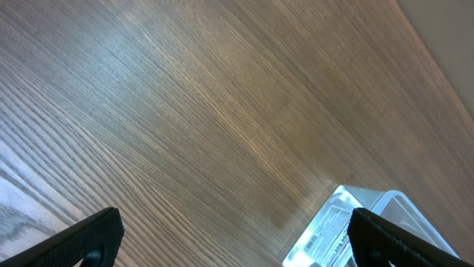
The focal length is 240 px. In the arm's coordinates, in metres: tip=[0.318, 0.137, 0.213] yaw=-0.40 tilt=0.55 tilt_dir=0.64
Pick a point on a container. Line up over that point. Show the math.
Container: pixel (321, 248)
Spot straight below the gripper: (184, 161)
Offset right in the image ~ 0.170 m
Offset up in the image ~ -0.111 m
Image right, in the arm's axes = (cos(yaw), sin(yaw)) = (cos(-0.40), sin(-0.40)) = (0.921, -0.389)
Image up, in the arm's axes = (-sin(yaw), cos(yaw)) = (0.389, 0.921)
Move = offset right * image right + offset up * image up = 0.170 * (0.921, -0.389) + (-0.111) * (0.389, 0.921) = (0.113, -0.168) m
Target = tip + move = (0.318, 0.137) + (0.113, -0.168) = (0.431, -0.031) m
Length of the move = sqrt(0.113**2 + (-0.168)**2) = 0.202 m
Lined up before moving (within 0.02 m)? 0.202 >= 0.02, so no
